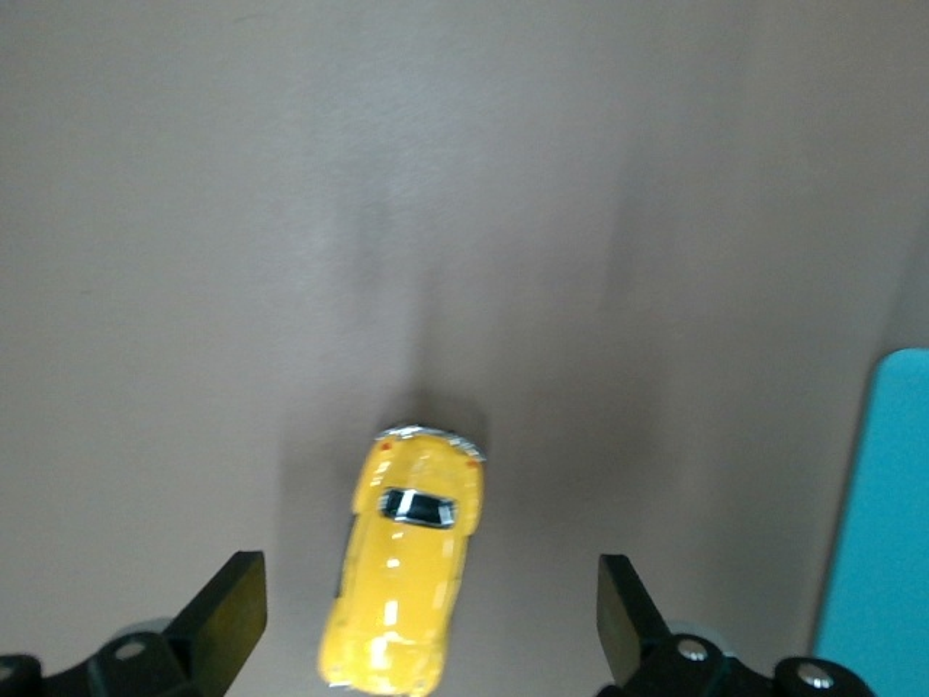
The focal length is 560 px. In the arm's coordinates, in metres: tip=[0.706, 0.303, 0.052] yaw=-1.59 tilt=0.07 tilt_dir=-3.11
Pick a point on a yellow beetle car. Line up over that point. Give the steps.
Yellow beetle car: at (417, 501)
Going straight down, the gripper lands at: (439, 516)
Offset right in the image ≈ -0.008 m
Offset up in the image ≈ 0.005 m
Image right, in the arm's axes = (cos(yaw), sin(yaw)) = (cos(-1.59), sin(-1.59)) = (-0.019, -1.000)
Image up, in the arm's axes = (-sin(yaw), cos(yaw)) = (1.000, -0.019)
Move = offset right × image right + offset up × image up = -0.008 × (-0.019, -1.000) + 0.005 × (1.000, -0.019) = (0.005, 0.008) m
New position = tip + move = (0.706, 0.303) + (0.005, 0.008) = (0.711, 0.311) m
Distance to move = √(0.005² + 0.008²) = 0.009 m
Lined up already (within 0.02 m)? 0.009 < 0.02, so yes
